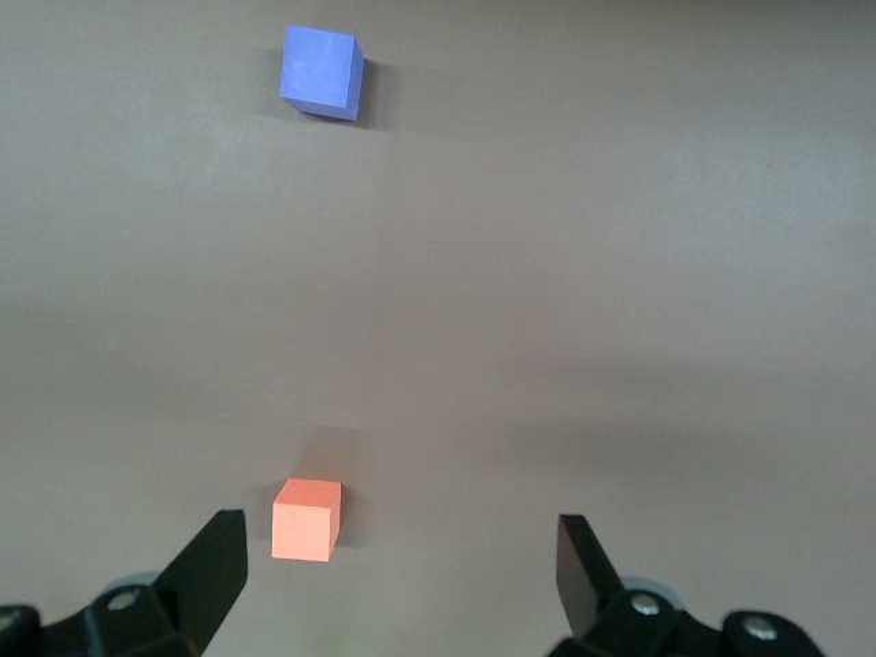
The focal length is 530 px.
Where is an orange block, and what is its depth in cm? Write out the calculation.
Pixel: (304, 519)
Endpoints: (302, 560), (309, 480)
Apparent span = sqrt((309 - 302)^2 + (560 - 480)^2) = 80 px
Actual span ≈ 8.3 cm
Depth = focal length * actual span / apparent span = 530 * 8.3 / 80 = 55.0 cm
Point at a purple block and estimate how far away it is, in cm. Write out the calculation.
Pixel: (322, 71)
Endpoints: (316, 115), (327, 30)
Apparent span = sqrt((327 - 316)^2 + (115 - 30)^2) = 86 px
Actual span ≈ 7.4 cm
Depth = focal length * actual span / apparent span = 530 * 7.4 / 86 = 45.6 cm
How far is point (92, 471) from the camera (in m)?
0.596
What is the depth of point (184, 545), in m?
0.616
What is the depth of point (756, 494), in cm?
60.6
